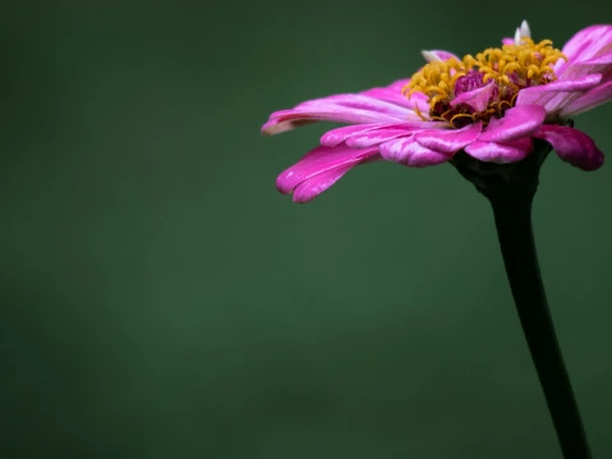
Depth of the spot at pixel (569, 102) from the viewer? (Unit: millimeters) 152
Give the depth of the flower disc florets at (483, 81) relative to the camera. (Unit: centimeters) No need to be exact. 16
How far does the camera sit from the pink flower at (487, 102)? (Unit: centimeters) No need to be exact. 16
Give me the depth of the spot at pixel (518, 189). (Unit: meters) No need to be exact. 0.14
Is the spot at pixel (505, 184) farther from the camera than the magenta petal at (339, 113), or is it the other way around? magenta petal at (339, 113)
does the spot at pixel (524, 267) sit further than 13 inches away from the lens no
